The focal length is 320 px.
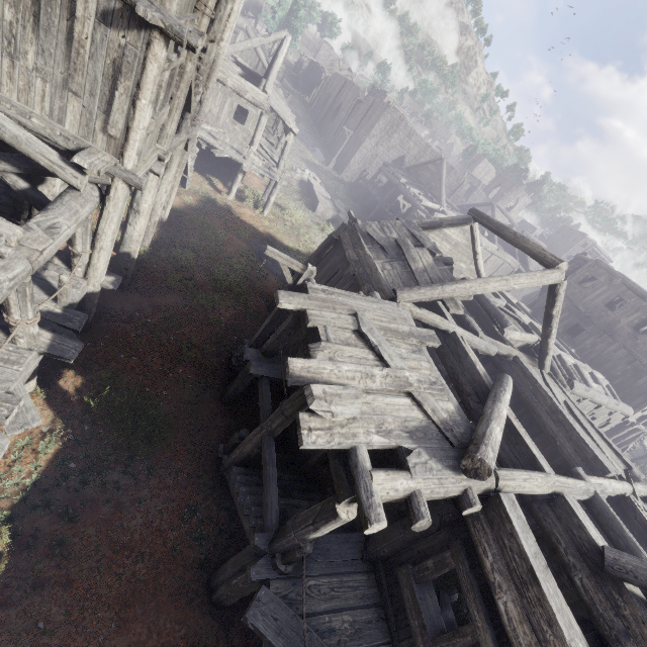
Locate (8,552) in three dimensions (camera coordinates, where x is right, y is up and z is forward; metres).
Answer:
(-5.53, -4.02, 5.68)

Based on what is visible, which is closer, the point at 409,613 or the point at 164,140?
the point at 409,613

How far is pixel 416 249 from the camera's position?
10.7 metres

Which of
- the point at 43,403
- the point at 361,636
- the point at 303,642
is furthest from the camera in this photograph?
the point at 43,403

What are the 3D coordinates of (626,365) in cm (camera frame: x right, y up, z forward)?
(1853, -257, 1980)

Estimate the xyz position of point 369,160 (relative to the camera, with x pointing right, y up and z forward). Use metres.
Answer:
(5.72, 20.30, 40.22)

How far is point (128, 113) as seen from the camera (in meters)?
6.30

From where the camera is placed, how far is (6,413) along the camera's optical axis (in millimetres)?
5520

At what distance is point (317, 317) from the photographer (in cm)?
665

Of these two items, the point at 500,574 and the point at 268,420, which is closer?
the point at 500,574

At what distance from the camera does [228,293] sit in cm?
1405

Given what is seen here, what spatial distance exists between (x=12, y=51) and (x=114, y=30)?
1795 mm

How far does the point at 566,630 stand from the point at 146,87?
35.1 feet

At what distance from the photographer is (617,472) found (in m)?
9.59

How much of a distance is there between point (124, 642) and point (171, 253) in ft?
38.7

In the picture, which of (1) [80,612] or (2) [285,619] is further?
(1) [80,612]

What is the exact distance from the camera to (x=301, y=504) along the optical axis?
7.40 metres

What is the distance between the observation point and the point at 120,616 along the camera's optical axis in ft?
19.3

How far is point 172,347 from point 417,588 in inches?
355

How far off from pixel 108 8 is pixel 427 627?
1156 centimetres

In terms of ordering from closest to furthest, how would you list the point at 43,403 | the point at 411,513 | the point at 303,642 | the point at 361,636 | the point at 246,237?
the point at 411,513 < the point at 303,642 < the point at 361,636 < the point at 43,403 < the point at 246,237

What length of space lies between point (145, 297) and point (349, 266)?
716 cm

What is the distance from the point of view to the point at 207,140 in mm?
17688
